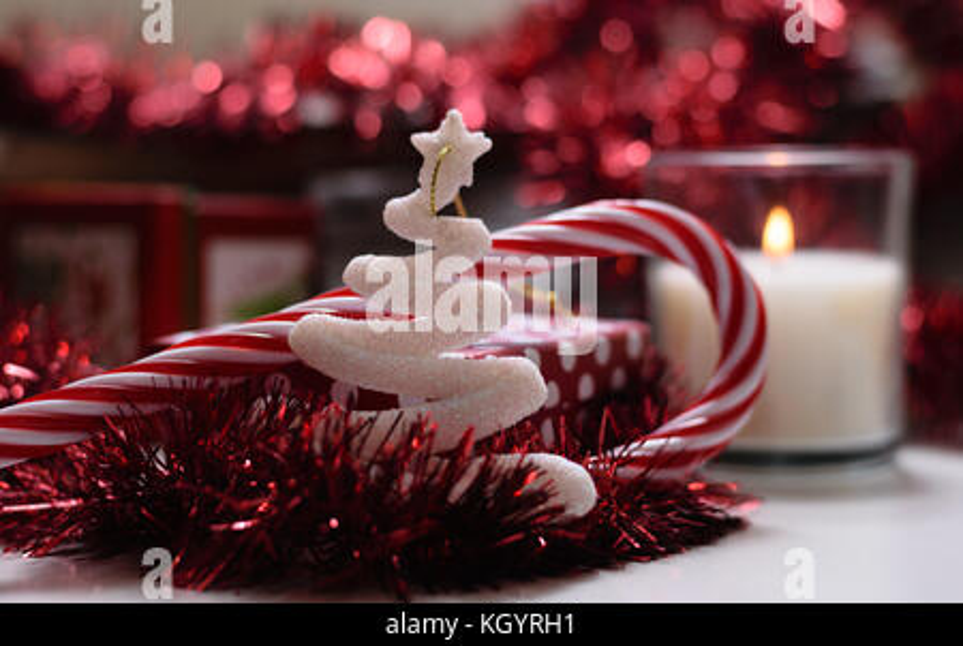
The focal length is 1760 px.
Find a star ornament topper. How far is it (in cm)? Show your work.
Position in the image: (448, 157)
Edge pixels: (437, 204), (461, 114)
Size in pixels = sqrt((461 - 437)^2 + (204 - 114)^2) = 93 px
True size: about 2.2 cm
Depth = focal length * true size / size in pixels = 1760 * 2.2 / 93 = 41.6 cm
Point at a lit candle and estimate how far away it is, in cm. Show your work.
Position in the image: (803, 347)
Edge pixels: (660, 264), (899, 422)
Size in pixels = sqrt((899 - 660)^2 + (422 - 264)^2) = 287 px
True size: about 8.9 cm
Depth = focal length * true size / size in pixels = 1760 * 8.9 / 287 = 54.6 cm
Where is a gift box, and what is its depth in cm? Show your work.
Position in the image: (253, 255)
Edge pixels: (197, 309), (304, 202)
Size in pixels = sqrt((304 - 197)^2 + (309 - 202)^2) = 151 px
True size: about 6.0 cm
Depth = focal length * true size / size in pixels = 1760 * 6.0 / 151 = 69.9 cm
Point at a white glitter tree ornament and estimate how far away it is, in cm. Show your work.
Position in the image: (435, 324)
Edge pixels: (414, 135), (465, 486)
Size in pixels = sqrt((465 - 414)^2 + (486 - 135)^2) = 355 px
True size: about 8.5 cm
Depth = focal length * true size / size in pixels = 1760 * 8.5 / 355 = 42.1 cm
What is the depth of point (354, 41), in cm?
74.2
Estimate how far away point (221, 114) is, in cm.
72.6
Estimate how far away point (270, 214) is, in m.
0.699
